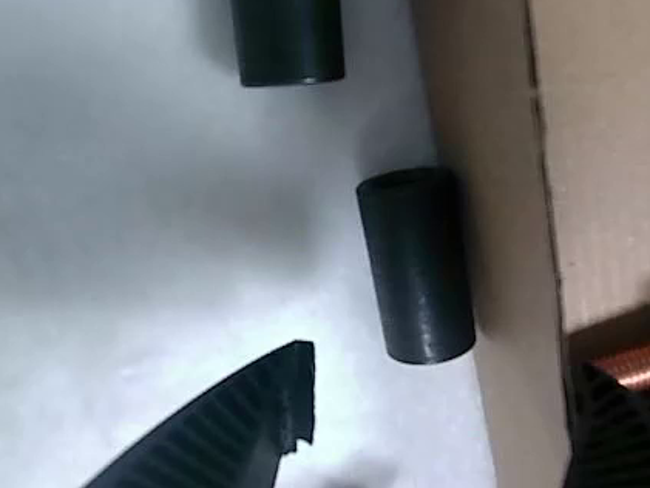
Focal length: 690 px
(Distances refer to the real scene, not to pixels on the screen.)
Input: Calculate the distance from the spot at (178, 297) to the spot at (298, 125).
Output: Just about 4.3 cm.
Input: Tell me how far into the scene the spot at (0, 295) sits, measured from the camera.
Output: About 14.0 cm from the camera.
Input: Of the spot at (201, 408) and the spot at (178, 297), which is a longer way from the camera?
Output: The spot at (178, 297) is the more distant one.
Input: camera to the spot at (235, 485) distance pls
Output: I'd say 9.7 cm.
Input: Kindly provide the distance between the spot at (644, 450) and the spot at (0, 295).
Output: It comes to 11.9 cm.
Input: Which is closest to the camera between the spot at (644, 450) and the spot at (298, 125)?
Output: The spot at (644, 450) is closer.
Input: If I drew a straight line from the spot at (201, 408) to the spot at (235, 485), how long would it be?
Output: My estimate is 1.8 cm.
